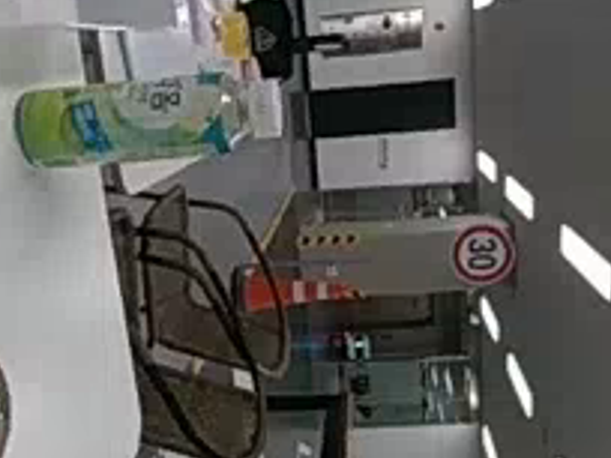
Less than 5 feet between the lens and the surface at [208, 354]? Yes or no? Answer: no
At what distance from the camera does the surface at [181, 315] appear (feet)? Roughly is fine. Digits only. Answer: 7
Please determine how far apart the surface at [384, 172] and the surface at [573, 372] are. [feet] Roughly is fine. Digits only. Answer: 13
